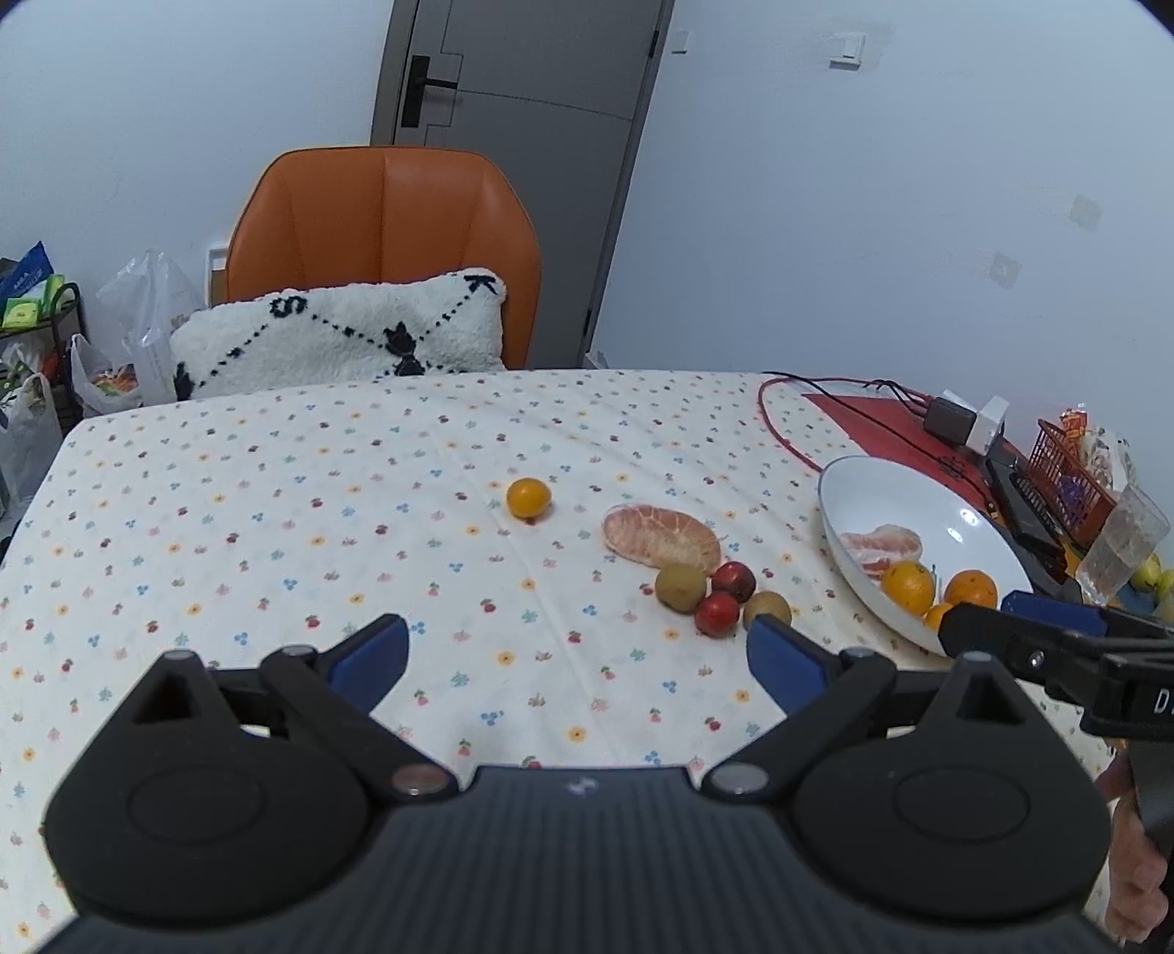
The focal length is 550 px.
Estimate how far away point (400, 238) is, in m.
0.743
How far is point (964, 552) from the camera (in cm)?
37.1
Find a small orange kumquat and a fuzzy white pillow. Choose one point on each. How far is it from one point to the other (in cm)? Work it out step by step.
Small orange kumquat: pixel (529, 497), depth ≈ 31.9 cm
Fuzzy white pillow: pixel (338, 331), depth ≈ 63.1 cm
Gap in the image plane ≈ 34.9 cm
Depth gap = 63.1 - 31.9 = 31.2 cm
Distance = √(gap in the image plane² + depth gap²) = √(34.9² + 31.2²) = 46.8 cm
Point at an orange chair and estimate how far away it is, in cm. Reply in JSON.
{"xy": [382, 206], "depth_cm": 71.4}
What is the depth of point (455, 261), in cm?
77.9
